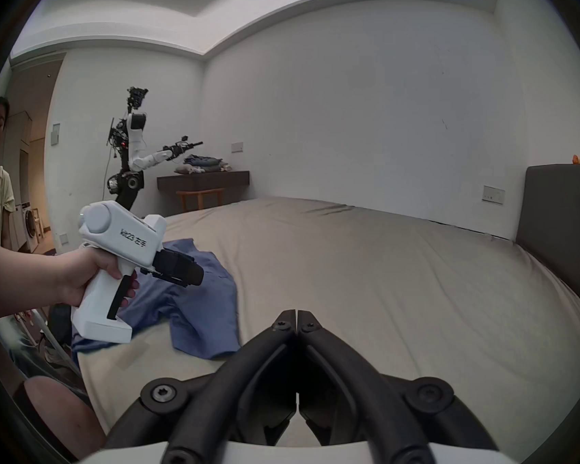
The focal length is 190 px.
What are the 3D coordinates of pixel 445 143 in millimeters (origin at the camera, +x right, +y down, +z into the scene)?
(952, -545, 856)

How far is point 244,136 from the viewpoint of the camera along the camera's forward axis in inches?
66.59

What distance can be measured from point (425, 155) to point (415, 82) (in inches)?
20.15

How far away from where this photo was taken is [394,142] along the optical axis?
3.422ft

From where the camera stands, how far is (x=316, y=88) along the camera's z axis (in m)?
1.201

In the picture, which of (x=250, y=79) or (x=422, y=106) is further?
(x=250, y=79)

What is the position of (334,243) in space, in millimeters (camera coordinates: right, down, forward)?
(155, 39, 662)

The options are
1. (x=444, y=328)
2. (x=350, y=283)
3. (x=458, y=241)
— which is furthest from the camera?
(x=458, y=241)

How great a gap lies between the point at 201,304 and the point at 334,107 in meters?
1.425

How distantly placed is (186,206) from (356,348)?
179.5 cm

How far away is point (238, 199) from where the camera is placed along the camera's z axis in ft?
6.381

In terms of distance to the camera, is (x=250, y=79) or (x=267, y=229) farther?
(x=250, y=79)

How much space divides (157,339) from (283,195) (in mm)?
1478

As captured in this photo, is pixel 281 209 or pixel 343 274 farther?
pixel 281 209

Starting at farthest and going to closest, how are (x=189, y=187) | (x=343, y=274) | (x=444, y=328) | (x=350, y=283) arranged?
(x=189, y=187), (x=343, y=274), (x=350, y=283), (x=444, y=328)

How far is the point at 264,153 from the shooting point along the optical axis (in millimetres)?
1621

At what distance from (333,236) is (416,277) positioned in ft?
1.193

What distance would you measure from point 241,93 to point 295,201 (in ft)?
4.172

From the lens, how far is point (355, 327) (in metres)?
0.289

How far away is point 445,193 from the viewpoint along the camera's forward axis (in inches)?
36.91

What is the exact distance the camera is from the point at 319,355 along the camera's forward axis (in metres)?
0.070

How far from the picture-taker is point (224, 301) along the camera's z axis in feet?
1.046

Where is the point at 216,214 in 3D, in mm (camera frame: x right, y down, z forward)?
(-414, -97, 1037)
